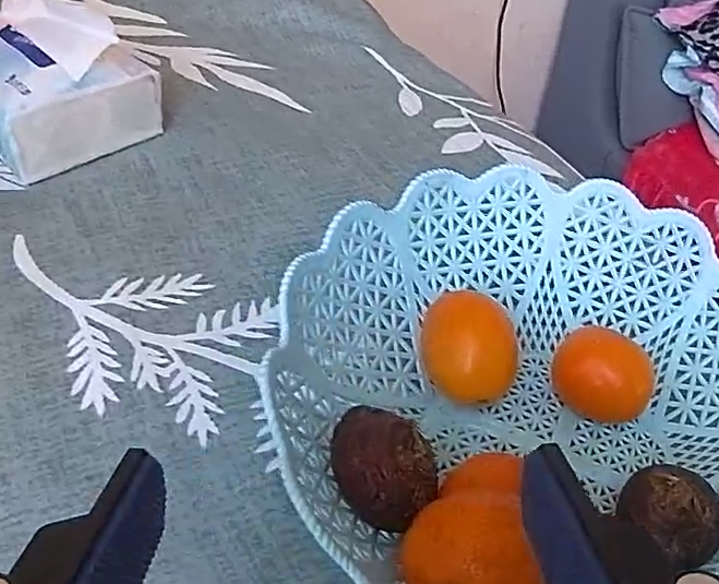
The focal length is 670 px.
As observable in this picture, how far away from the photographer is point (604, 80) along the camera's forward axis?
1.432 metres

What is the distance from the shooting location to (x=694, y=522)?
0.194 meters

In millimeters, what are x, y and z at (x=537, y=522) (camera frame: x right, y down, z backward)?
(31, 40, -109)

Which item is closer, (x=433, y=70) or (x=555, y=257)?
(x=555, y=257)

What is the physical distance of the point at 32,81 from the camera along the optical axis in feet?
0.978

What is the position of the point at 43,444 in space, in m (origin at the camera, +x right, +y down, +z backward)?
(-0.110, 0.054, -0.211)

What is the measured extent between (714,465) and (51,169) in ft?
1.102

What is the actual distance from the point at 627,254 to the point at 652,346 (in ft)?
0.138

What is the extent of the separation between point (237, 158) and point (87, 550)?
11.50 inches

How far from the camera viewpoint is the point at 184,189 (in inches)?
12.87

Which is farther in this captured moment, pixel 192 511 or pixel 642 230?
pixel 642 230

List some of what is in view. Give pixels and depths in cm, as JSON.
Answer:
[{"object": "dark fruit", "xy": [383, 471], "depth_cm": 18.7}]

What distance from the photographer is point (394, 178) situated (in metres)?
0.362

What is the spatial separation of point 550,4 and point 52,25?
140.1cm

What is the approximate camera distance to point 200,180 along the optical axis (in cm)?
33.4

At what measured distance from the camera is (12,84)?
29.6 centimetres

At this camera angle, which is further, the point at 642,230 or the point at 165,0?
the point at 165,0

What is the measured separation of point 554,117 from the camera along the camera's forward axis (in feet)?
5.265
